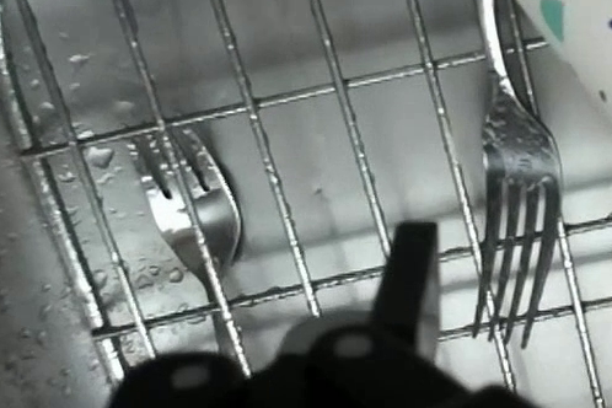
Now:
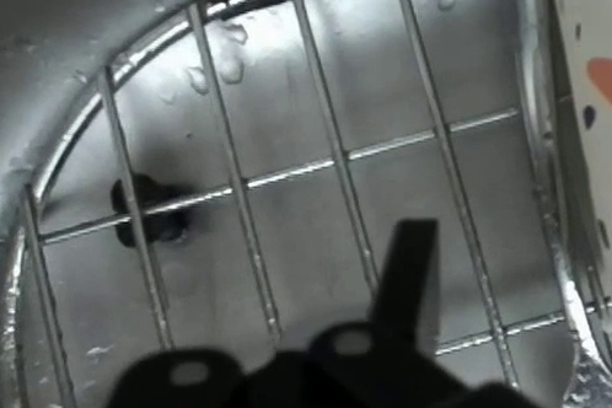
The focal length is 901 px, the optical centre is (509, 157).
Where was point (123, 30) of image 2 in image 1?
out of view
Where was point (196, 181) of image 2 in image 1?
out of view
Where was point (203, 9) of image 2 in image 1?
out of view
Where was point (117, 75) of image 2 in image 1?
out of view
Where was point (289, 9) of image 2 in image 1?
out of view
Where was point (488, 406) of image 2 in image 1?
on the gripper
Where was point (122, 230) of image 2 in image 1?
out of view
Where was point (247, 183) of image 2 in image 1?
out of view
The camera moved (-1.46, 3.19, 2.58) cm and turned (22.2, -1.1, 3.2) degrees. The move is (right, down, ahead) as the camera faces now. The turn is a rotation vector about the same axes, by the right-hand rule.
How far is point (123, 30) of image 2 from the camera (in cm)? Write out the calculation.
Match in image 1: out of view, so can't triangulate
Depth by eye ≈ 23.8 cm
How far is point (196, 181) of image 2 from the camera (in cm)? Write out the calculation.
Match in image 1: out of view, so can't triangulate
Depth by eye ≈ 24.4 cm
